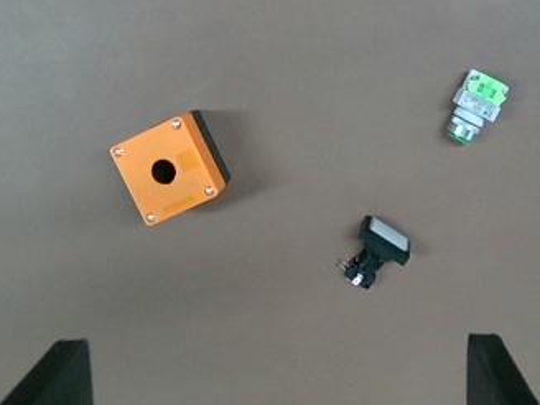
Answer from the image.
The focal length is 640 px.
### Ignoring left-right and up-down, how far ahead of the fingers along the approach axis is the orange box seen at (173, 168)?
39.3 centimetres

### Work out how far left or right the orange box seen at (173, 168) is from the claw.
left 12.1 centimetres

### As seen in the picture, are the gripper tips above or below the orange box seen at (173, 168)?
below

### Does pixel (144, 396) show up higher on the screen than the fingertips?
no

